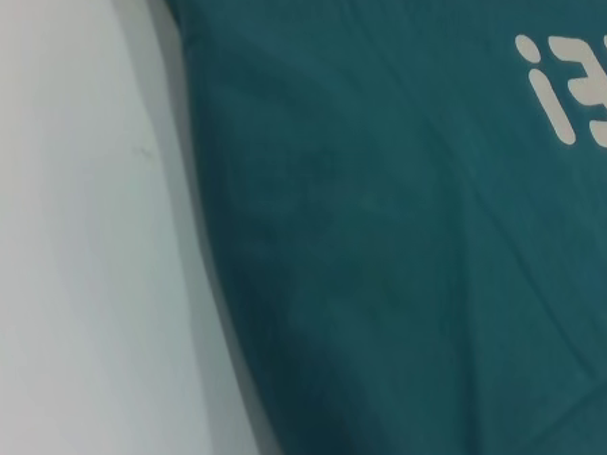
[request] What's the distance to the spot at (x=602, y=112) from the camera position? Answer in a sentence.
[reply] In this image, the depth of the spot at (x=602, y=112) is roughly 0.330 metres.
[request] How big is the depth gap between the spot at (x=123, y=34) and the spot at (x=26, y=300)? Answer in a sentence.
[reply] Along the depth axis, the spot at (x=123, y=34) lies beyond the spot at (x=26, y=300) by 0.049 metres.
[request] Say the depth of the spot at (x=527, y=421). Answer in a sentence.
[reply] Relative to the camera, the spot at (x=527, y=421) sits at a depth of 0.227 metres.
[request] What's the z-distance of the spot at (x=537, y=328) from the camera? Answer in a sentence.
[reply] From where the picture was taken, the spot at (x=537, y=328) is about 0.247 metres away.
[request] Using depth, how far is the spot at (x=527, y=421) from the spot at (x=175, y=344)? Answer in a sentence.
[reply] Measured point to point, the spot at (x=527, y=421) and the spot at (x=175, y=344) are 0.102 metres apart.
